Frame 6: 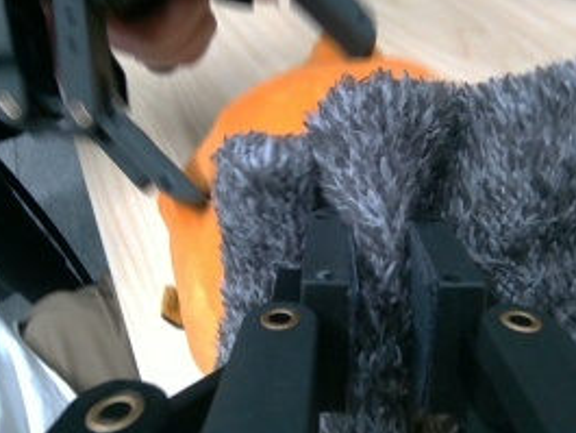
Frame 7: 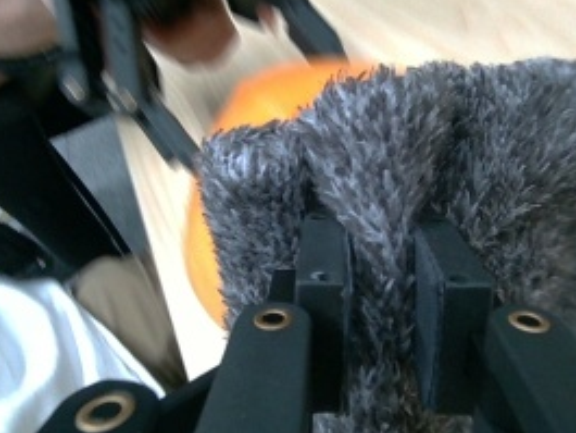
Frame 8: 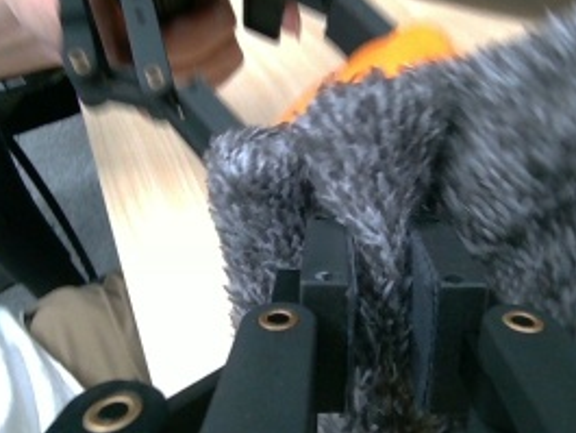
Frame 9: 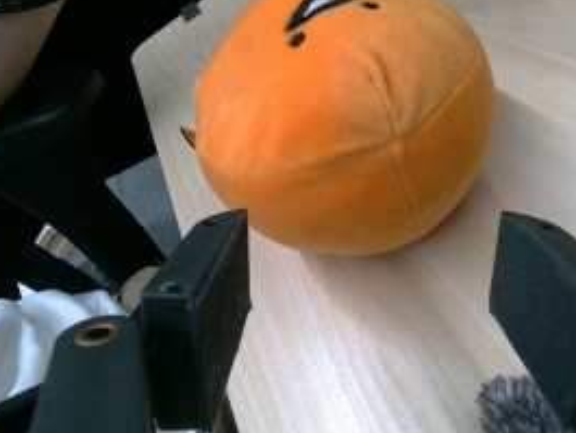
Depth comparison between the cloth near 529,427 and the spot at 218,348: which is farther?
cloth near 529,427
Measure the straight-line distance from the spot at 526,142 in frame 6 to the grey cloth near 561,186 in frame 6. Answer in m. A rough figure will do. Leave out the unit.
0.01
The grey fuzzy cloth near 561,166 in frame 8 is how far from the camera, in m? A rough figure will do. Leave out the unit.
0.09
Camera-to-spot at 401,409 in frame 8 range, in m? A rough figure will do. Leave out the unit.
0.09
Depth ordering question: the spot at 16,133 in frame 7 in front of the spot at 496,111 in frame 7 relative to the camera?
no
